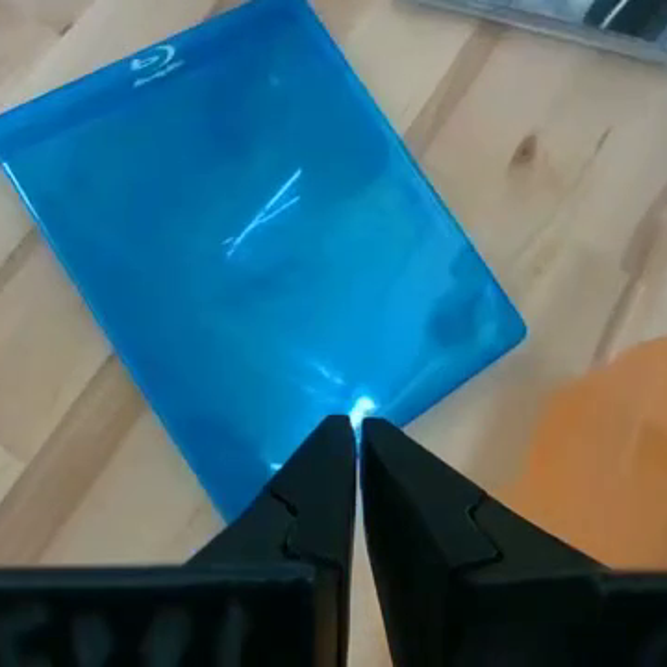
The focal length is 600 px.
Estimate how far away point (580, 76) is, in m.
0.271
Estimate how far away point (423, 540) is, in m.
0.069
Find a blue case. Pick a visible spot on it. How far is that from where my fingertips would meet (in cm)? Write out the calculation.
Where the fingertips would meet: pixel (361, 444), depth ≈ 11.0 cm
Blue case: pixel (297, 302), depth ≈ 22.1 cm
Ahead = object depth - fingertip depth = 22.1 - 11.0 = 11.1 cm
Right of the fingertips ≈ -1.3 cm
Down from the fingertips ≈ -3.2 cm
Total distance = √(ahead² + right² + down²) = √(11.1² + (-1.3)² + (-3.2)²) = 11.6 cm
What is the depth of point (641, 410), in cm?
24.8
